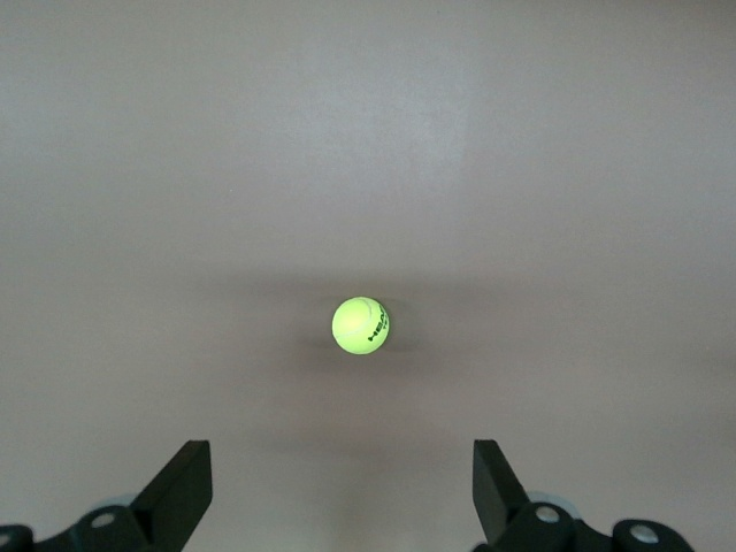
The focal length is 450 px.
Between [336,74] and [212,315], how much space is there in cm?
32.2

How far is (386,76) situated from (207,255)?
296 millimetres

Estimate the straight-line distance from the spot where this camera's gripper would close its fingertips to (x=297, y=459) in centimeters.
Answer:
47.1

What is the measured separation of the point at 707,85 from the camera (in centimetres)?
49.0

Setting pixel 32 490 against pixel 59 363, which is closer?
pixel 59 363

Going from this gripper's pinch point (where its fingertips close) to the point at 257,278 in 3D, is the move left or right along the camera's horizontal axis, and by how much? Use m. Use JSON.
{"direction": "left", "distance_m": 0.130}

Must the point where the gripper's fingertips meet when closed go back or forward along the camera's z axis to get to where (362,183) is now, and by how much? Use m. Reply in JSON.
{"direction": "forward", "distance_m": 0.354}

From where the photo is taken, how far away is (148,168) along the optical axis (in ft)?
1.703

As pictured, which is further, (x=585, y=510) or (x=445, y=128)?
(x=585, y=510)

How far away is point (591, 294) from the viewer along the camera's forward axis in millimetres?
541

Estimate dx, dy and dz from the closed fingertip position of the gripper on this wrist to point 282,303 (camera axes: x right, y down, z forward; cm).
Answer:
(-10.0, -3.5, 38.6)

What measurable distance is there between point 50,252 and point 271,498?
42.6 centimetres

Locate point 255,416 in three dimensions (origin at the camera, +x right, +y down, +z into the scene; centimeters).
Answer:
(-15.1, 17.8, 58.1)

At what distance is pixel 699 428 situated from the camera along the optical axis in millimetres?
572

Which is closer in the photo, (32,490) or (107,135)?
(107,135)

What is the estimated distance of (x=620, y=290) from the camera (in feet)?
1.768

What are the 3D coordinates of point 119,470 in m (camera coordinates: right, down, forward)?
(-0.344, 0.259, 0.601)

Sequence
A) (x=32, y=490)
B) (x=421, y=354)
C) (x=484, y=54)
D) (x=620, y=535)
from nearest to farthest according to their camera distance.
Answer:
(x=620, y=535)
(x=484, y=54)
(x=421, y=354)
(x=32, y=490)

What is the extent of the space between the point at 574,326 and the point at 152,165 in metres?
0.543

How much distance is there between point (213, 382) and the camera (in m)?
0.573

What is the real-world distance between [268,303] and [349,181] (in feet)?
0.585

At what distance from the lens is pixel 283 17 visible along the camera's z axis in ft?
1.584

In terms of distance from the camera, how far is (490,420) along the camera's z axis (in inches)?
22.65

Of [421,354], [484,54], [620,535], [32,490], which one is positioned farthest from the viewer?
[32,490]

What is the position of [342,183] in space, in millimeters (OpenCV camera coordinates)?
(-34, -113, 519)

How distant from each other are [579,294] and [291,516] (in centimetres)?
48.1

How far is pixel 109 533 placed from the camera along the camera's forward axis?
0.100 meters
